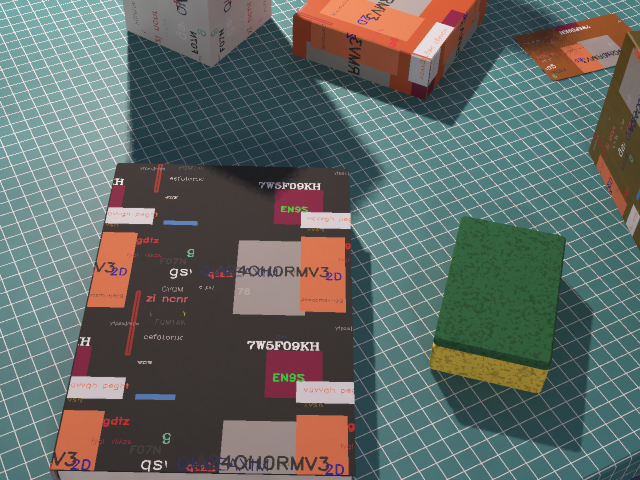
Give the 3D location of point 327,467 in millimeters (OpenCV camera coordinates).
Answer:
(3, 97, 405)

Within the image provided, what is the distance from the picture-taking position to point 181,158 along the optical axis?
1.907ft

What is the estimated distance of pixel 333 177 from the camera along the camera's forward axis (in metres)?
0.525

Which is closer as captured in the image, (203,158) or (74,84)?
(203,158)

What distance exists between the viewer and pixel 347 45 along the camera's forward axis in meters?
0.625

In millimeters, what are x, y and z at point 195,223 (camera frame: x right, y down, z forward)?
(-65, -9, 499)

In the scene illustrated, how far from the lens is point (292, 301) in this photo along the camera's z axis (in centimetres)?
46.5

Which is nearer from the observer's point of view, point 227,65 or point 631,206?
point 631,206

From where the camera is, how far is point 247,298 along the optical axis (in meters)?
0.465

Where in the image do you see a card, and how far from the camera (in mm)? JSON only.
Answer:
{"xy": [576, 46], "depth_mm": 669}

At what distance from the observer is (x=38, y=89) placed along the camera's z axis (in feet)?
2.041

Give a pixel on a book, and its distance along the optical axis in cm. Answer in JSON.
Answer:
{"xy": [216, 330], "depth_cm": 45.2}

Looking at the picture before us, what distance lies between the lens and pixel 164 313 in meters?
0.458

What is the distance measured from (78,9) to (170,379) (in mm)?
357

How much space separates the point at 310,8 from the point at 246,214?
19.7 cm

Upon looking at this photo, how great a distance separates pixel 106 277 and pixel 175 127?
0.158m

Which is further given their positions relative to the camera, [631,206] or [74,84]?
[74,84]

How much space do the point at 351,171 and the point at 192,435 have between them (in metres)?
0.221

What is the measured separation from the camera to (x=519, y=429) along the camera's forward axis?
1.505 feet
